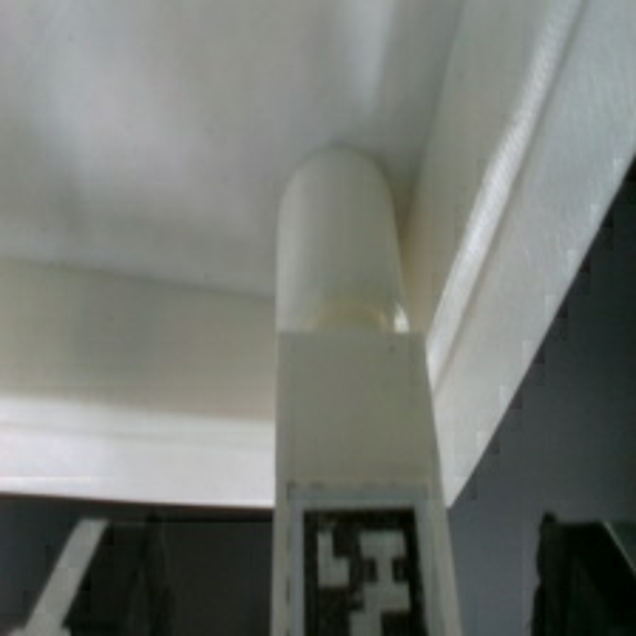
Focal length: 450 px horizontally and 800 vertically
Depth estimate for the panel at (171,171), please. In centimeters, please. About 11.4 centimeters
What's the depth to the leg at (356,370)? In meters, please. About 0.090 meters
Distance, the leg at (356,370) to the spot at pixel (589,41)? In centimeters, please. About 5.1 centimeters
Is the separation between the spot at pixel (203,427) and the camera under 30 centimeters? Yes
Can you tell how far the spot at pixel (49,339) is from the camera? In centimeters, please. About 11.8 centimeters
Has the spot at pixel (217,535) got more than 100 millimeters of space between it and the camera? Yes
